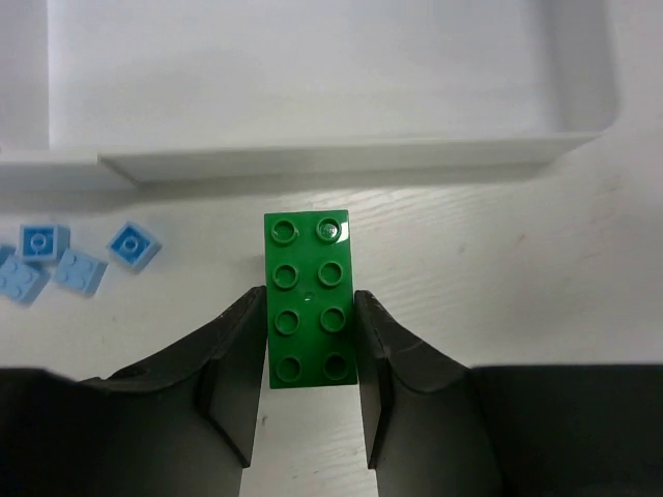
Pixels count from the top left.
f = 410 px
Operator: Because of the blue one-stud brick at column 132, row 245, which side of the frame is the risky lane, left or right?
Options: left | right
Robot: left
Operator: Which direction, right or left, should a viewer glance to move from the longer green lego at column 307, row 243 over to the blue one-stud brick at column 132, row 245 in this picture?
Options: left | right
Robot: left
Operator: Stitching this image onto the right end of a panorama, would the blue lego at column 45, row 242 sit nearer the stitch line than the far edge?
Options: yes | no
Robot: yes
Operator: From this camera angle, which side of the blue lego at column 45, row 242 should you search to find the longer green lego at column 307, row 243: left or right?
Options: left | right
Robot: right
